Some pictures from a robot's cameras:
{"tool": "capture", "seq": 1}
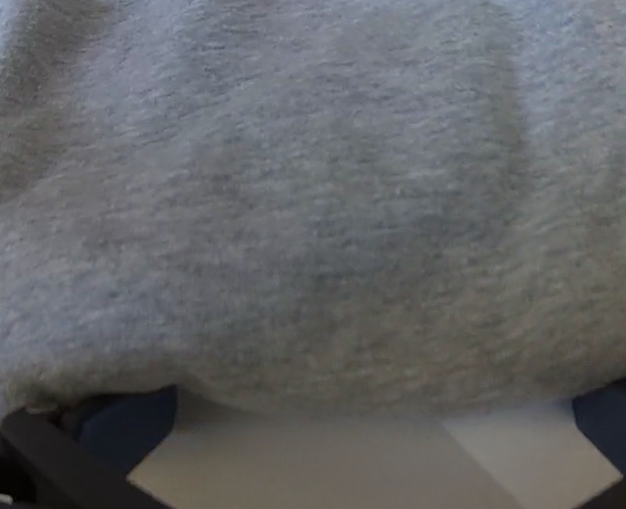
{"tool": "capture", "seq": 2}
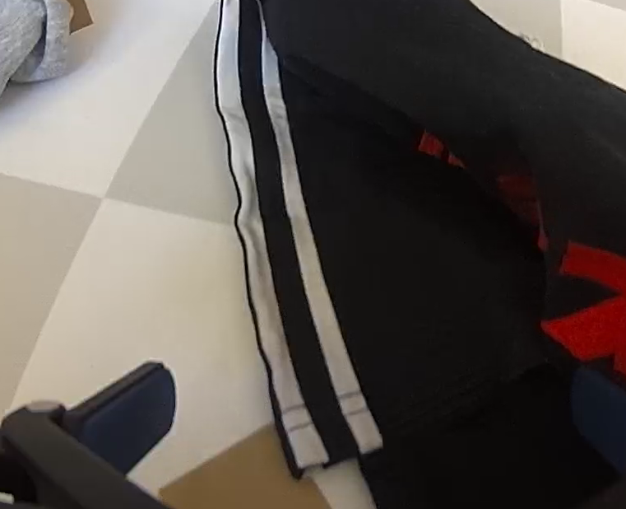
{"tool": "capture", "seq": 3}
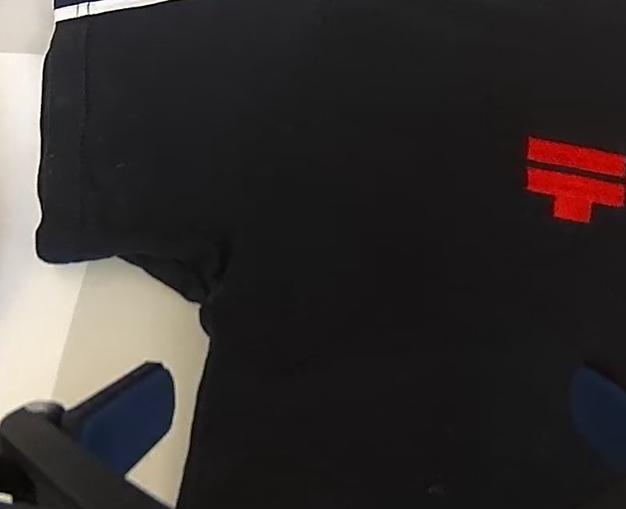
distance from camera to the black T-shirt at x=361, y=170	0.22 m.
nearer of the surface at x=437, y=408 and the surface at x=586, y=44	The surface at x=437, y=408.
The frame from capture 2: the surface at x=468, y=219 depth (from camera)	0.20 m.
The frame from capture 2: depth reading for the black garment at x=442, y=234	0.20 m.
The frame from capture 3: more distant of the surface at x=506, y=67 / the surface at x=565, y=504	The surface at x=506, y=67.
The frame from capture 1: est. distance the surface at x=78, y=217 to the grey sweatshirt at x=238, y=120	0.04 m.
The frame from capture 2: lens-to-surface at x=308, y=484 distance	0.17 m.
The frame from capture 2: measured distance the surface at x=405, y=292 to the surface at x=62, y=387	0.11 m.
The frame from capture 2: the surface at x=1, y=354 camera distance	0.19 m.
